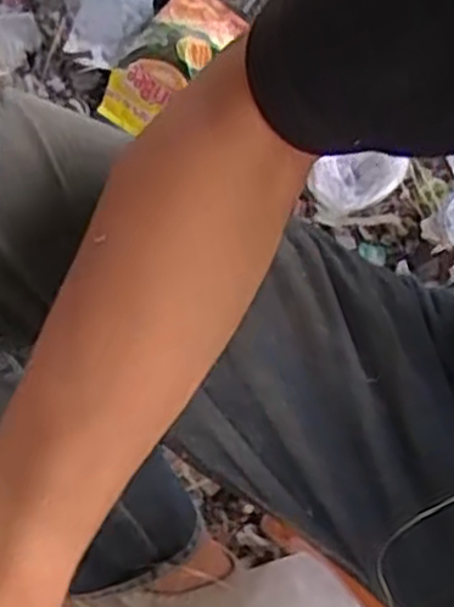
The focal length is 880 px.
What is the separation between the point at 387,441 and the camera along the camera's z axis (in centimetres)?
46.9

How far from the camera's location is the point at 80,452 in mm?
329

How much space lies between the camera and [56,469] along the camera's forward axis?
1.060 ft

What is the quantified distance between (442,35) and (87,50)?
716mm

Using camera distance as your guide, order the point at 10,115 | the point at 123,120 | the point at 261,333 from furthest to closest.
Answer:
the point at 123,120 → the point at 261,333 → the point at 10,115

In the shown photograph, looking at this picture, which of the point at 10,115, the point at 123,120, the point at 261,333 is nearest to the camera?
the point at 10,115

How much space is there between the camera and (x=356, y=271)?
0.514 meters

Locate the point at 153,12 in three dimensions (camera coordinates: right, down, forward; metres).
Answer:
(-0.079, -0.316, 0.978)

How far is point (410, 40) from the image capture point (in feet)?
1.052

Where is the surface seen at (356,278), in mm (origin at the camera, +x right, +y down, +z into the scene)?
(74, -14, 509)

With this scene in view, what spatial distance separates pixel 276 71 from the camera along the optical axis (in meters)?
0.360

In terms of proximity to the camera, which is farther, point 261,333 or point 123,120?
point 123,120

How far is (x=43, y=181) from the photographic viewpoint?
1.376ft

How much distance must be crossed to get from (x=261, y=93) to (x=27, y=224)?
0.132 m

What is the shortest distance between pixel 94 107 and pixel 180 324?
63.0cm

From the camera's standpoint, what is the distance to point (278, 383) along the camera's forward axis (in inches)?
18.37

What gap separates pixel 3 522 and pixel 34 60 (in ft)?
2.397

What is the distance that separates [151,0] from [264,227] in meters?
0.666

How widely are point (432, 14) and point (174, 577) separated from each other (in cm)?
48.5

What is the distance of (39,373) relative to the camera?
34.9cm

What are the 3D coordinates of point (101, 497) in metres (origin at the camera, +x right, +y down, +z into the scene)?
(-0.047, 0.074, 0.333)
